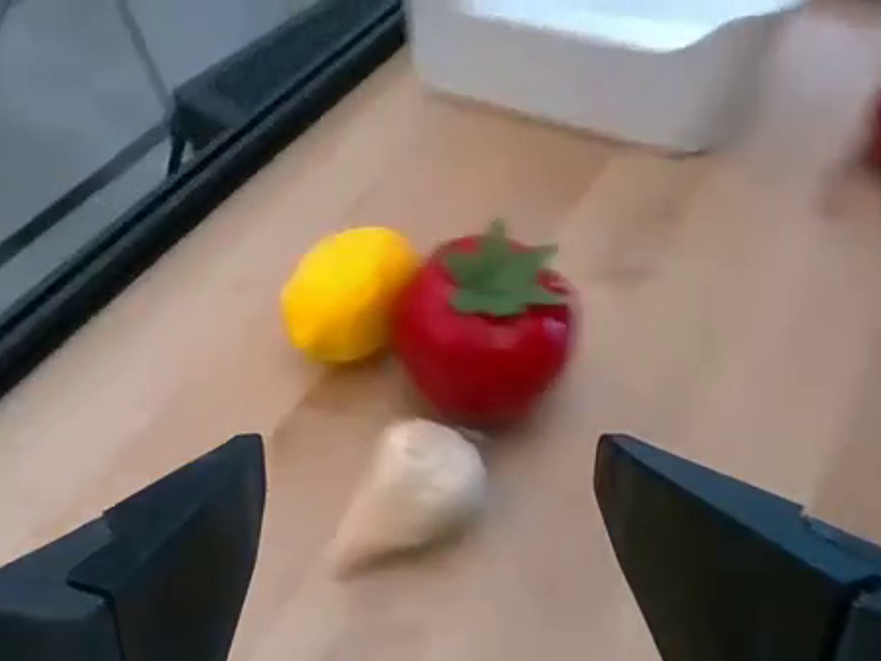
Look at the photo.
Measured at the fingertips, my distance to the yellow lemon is 0.15 m.
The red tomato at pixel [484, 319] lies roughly 0.12 m from the fingertips.
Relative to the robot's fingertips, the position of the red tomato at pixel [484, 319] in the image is higher.
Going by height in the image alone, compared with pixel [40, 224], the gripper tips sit lower.
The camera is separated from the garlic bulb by 0.21 m.
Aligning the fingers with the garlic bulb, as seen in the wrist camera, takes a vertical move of 0.06 m down.
